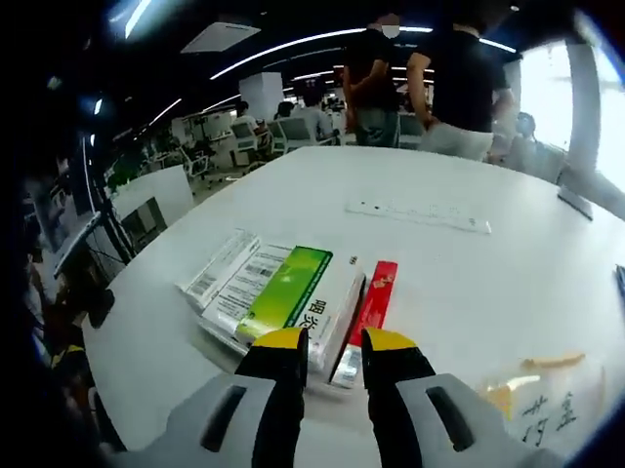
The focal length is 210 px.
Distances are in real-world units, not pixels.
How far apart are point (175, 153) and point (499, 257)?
5319 millimetres

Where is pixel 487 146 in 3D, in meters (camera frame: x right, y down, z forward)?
(0.834, -0.491, 0.811)

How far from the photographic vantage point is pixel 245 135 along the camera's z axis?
2.71 m

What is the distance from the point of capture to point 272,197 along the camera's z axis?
1.649ft

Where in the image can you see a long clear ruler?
(420, 217)

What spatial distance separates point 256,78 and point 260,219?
189.63 inches

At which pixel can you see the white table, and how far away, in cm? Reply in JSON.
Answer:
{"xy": [488, 282], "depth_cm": 22.8}

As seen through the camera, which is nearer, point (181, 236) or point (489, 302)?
point (489, 302)

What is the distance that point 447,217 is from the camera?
36.5 cm

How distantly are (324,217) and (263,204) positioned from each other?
7.01 inches

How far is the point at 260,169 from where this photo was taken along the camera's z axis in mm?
747

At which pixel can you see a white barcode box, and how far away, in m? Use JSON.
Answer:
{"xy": [223, 268], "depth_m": 0.196}

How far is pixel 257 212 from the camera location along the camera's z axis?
44.5 centimetres

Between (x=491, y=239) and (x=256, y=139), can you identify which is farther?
(x=256, y=139)

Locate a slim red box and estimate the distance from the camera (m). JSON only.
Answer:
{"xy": [374, 302], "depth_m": 0.180}

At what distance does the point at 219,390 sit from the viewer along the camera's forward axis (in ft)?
0.16

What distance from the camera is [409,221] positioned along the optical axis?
364mm

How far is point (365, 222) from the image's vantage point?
0.37m

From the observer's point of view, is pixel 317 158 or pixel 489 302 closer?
pixel 489 302

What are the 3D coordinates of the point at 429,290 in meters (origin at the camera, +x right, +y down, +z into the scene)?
(0.121, 0.067, 0.237)

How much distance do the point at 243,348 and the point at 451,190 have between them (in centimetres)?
54.8
